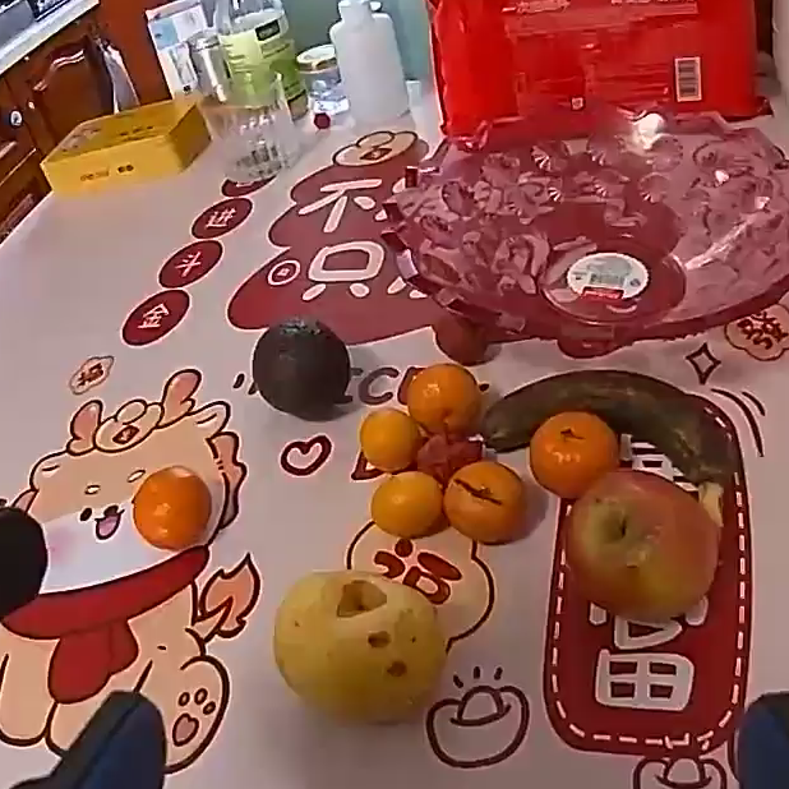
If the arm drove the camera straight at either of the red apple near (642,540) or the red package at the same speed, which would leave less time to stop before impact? The red apple.
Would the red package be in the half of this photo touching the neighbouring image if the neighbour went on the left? No.
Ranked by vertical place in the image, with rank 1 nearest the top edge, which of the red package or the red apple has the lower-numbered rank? The red package.
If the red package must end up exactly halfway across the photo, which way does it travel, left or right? Left.
